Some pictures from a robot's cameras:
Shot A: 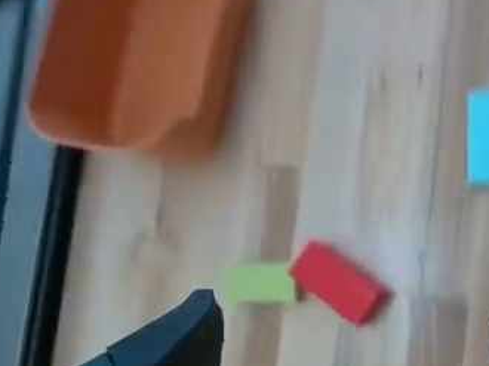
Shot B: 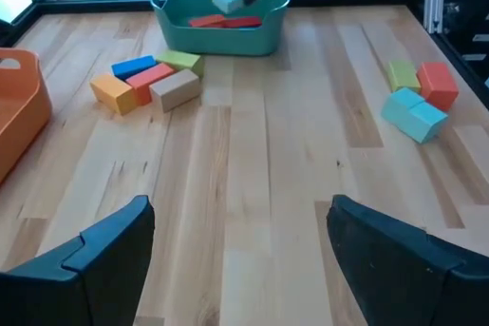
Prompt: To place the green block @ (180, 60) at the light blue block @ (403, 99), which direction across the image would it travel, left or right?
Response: right

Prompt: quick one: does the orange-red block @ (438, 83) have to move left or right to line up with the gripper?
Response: left

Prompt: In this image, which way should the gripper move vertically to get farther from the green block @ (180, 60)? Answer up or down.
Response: down

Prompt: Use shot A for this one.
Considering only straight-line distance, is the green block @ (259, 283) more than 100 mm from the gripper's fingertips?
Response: Yes

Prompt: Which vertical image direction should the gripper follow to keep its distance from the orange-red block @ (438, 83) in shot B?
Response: down

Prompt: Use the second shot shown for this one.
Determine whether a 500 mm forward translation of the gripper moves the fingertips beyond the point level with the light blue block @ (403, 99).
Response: Yes

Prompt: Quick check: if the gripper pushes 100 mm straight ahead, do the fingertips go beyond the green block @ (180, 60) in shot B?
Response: No

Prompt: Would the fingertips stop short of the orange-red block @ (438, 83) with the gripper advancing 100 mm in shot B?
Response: Yes

